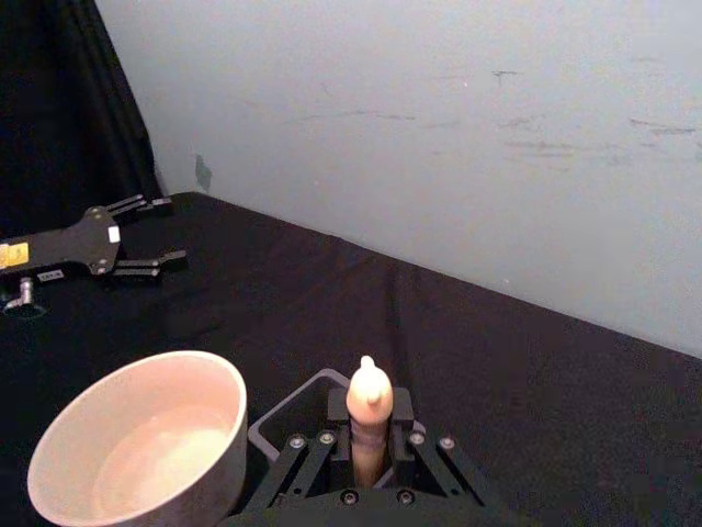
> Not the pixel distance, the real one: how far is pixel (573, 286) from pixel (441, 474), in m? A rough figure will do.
Roughly 0.34 meters
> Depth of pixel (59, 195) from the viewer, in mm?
Roughly 892 millimeters
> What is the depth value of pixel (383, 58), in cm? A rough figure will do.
Roughly 44 centimeters
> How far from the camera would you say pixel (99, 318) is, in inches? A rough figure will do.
Roughly 20 inches
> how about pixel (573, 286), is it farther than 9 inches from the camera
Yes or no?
Yes
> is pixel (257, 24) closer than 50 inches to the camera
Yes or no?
Yes
